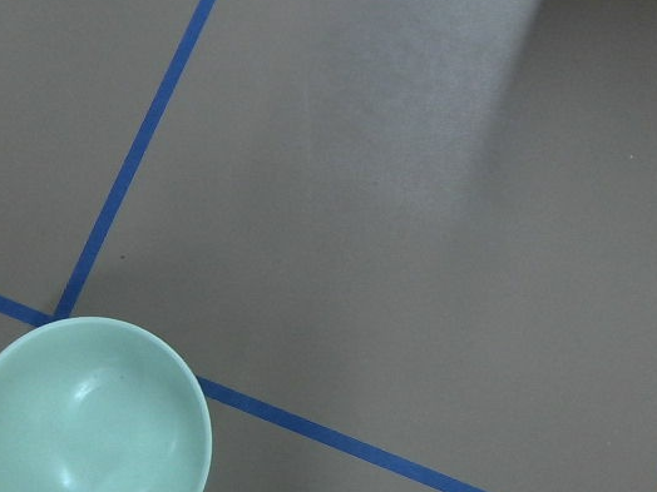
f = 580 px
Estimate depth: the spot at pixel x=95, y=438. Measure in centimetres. 36 centimetres
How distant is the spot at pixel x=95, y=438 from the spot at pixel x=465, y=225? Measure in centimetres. 27 centimetres
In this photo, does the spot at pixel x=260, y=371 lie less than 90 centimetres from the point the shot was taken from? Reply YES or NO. YES
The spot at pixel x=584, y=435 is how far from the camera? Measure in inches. 15 inches
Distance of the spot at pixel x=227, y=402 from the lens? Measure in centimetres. 37 centimetres
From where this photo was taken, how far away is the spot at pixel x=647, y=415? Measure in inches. 15 inches
